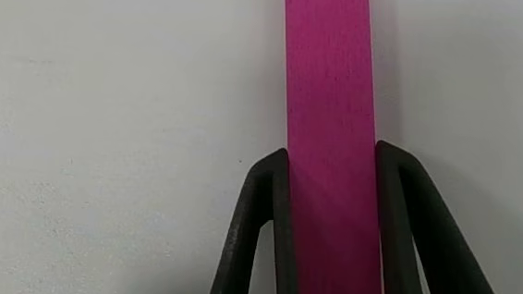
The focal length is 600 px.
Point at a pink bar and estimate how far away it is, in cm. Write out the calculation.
Pixel: (330, 85)
Endpoints: (287, 156), (376, 151)
Size in pixels = sqrt((376 - 287)**2 + (156 - 151)**2) = 89 px
Actual size ~ 1.8 cm
Distance = focal length * actual size / size in pixels = 600 * 1.8 / 89 = 12.1 cm
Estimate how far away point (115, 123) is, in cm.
12.9
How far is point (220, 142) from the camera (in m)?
0.128
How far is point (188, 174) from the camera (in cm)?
12.7
